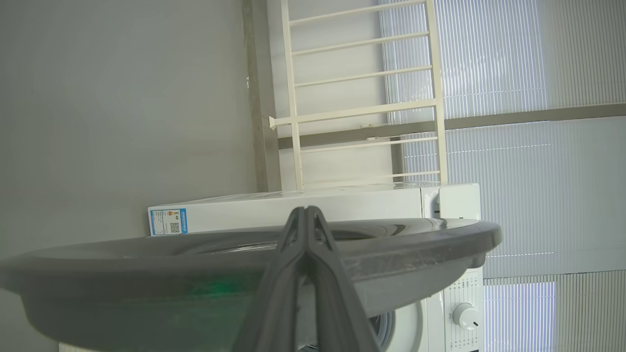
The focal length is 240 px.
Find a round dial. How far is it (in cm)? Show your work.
Pixel: (466, 317)
Endpoints: (455, 307), (478, 325)
Apparent size = √((478 − 455)² + (325 − 307)²) = 29 px
True size ≈ 6.0 cm
Distance from the camera = focal length × true size ÷ apparent size = 240 × 6.0 ÷ 29 = 49.7 cm
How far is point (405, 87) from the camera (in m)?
1.152
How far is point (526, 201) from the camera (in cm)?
108.4
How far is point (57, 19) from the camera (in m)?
0.447
